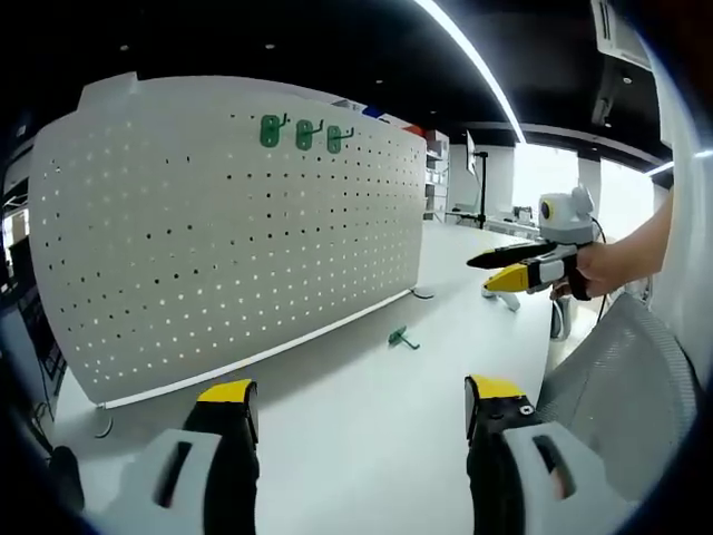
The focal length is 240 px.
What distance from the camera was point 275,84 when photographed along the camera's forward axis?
6.928 ft

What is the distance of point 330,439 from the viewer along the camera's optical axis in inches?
7.98

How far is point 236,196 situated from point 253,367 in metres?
0.236

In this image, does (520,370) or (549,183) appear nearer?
(520,370)

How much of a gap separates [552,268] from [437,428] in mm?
218

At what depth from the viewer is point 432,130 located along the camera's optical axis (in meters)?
4.122

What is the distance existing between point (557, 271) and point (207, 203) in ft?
1.300

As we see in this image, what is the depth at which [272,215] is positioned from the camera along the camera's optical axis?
282 mm

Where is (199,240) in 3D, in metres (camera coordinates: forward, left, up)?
(0.223, 0.182, 0.036)

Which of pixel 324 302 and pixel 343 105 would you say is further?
pixel 343 105

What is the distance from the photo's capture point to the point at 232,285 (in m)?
0.266

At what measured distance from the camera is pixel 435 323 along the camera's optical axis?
1.423ft

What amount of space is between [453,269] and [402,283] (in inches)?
12.37

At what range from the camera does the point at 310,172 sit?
0.302m

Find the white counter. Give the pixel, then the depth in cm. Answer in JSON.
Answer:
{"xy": [368, 435], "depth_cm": 21.1}

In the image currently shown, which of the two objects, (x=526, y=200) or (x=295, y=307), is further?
(x=526, y=200)

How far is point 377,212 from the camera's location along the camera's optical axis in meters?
0.419

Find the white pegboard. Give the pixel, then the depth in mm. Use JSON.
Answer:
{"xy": [223, 233], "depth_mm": 242}

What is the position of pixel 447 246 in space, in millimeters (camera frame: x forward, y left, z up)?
(1085, -424, 122)
